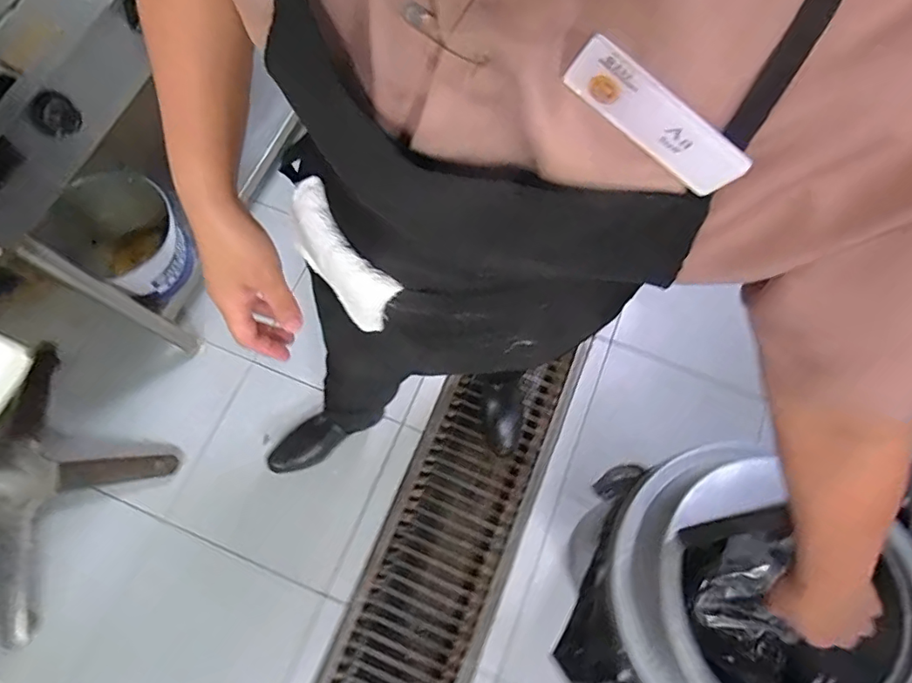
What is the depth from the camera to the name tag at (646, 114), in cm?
20.4
